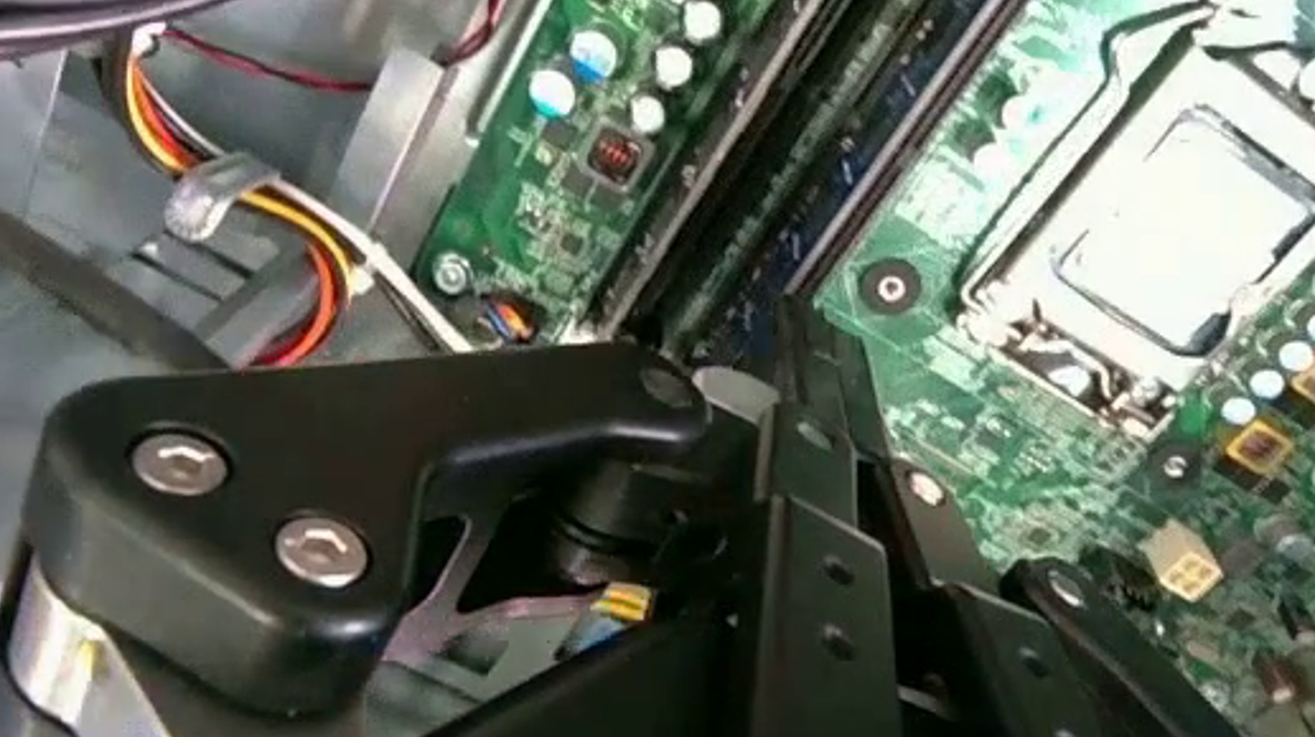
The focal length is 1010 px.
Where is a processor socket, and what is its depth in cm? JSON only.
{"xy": [1194, 189], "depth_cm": 18.0}
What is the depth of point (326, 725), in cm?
7.4
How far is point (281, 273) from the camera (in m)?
0.170
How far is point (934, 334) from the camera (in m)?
0.201
